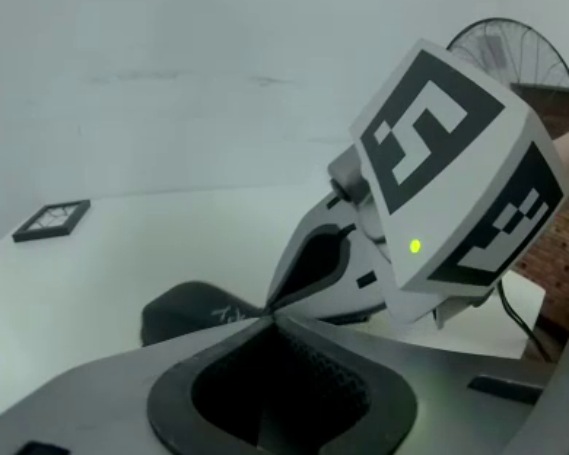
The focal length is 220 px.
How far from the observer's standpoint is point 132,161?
0.417 metres

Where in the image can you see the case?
(187, 308)

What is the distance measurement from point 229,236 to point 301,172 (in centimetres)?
37.0

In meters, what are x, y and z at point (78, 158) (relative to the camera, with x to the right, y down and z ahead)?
(-0.457, -0.147, 0.356)

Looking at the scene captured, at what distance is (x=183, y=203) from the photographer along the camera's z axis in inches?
16.84

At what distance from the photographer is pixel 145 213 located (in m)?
0.365

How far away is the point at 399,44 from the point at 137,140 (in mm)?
897

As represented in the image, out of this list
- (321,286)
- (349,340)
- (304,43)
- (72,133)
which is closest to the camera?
(349,340)

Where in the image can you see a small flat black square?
[54, 219]

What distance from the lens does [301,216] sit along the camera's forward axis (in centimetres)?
41.7

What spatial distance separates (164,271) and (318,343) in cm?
21.6

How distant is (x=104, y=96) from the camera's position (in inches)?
13.22

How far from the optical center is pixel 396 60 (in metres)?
0.618

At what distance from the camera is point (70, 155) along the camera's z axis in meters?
0.346

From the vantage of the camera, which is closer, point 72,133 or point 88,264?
point 88,264

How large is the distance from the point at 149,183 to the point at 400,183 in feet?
1.739

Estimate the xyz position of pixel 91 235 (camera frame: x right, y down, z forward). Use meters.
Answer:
(-0.303, 0.018, 0.275)

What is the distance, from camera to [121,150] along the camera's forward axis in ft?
1.308

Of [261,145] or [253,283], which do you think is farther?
[261,145]
